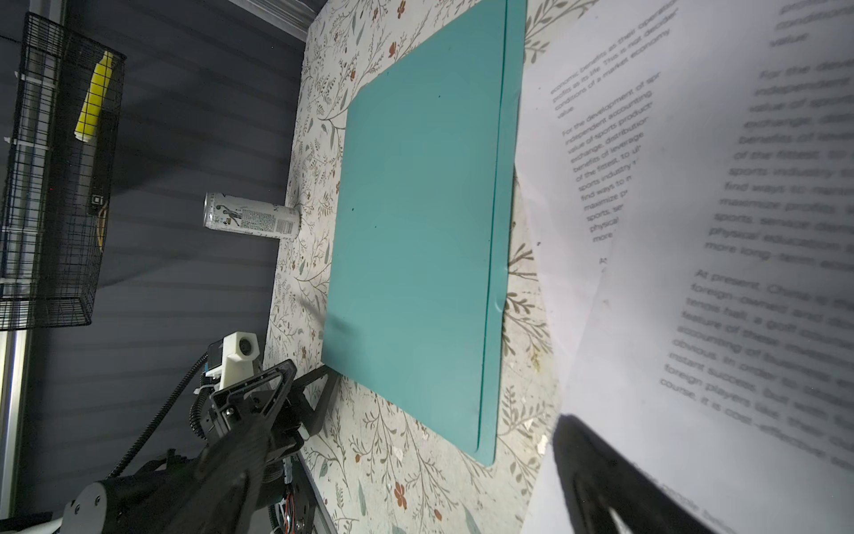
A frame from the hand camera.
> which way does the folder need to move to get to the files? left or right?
right
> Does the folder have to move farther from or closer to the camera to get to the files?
closer
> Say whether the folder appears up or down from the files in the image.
down
